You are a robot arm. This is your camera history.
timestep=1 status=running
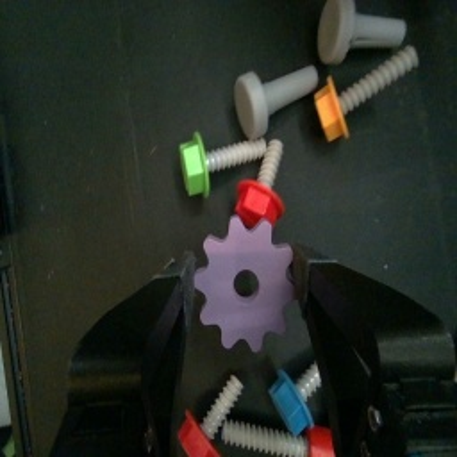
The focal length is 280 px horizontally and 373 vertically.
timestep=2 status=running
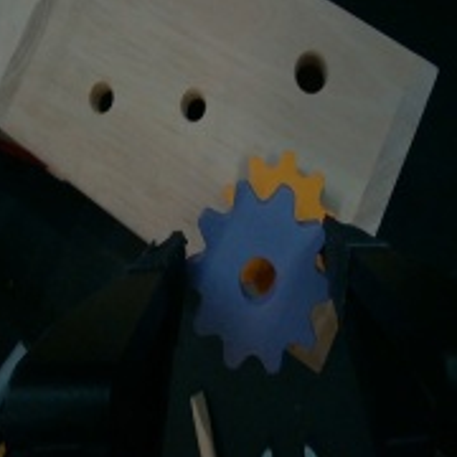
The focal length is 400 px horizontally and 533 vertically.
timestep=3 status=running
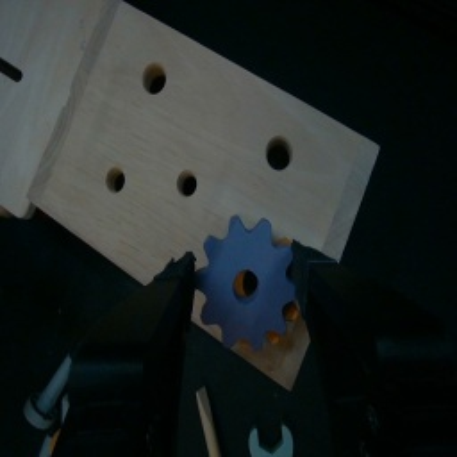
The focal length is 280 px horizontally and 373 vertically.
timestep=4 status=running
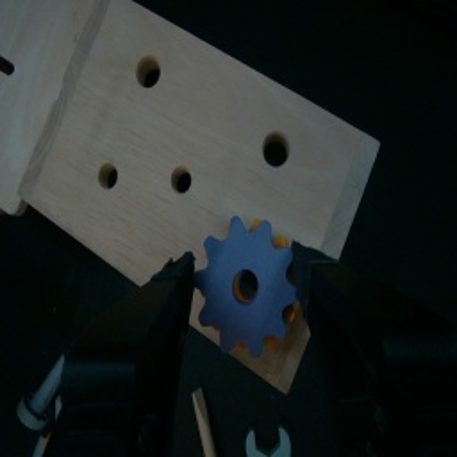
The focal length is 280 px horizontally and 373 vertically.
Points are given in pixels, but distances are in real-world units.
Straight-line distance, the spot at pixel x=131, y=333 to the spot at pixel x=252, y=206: 4.1 inches.
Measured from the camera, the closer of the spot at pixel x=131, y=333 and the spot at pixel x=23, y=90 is the spot at pixel x=131, y=333.
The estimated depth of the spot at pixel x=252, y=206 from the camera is 6.7 inches.
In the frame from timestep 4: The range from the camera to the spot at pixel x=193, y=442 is 11.2 inches.
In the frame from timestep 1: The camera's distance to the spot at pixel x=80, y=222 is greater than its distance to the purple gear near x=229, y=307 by 2.7 inches.
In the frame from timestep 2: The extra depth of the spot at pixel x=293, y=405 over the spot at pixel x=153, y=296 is 8.2 inches.
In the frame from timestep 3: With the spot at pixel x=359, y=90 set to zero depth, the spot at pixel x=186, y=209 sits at -4.3 inches.
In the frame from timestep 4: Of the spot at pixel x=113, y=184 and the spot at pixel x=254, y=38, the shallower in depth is the spot at pixel x=113, y=184.
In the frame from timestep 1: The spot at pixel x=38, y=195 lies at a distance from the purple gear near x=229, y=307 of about 6.6 inches.
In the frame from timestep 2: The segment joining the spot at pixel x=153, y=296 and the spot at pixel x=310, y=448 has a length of 9.7 inches.
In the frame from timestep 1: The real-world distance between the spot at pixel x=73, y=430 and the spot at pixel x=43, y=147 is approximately 7.7 inches.
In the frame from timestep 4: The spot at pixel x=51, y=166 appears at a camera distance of 7.5 inches.
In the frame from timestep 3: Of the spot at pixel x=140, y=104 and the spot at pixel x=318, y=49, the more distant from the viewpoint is the spot at pixel x=318, y=49.
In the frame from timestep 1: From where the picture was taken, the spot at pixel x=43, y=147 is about 8.3 inches away.
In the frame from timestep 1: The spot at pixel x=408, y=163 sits 8.2 inches from the camera.
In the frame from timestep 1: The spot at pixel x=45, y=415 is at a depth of 7.8 inches.
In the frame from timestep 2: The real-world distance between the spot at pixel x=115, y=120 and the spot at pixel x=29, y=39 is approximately 2.5 inches.
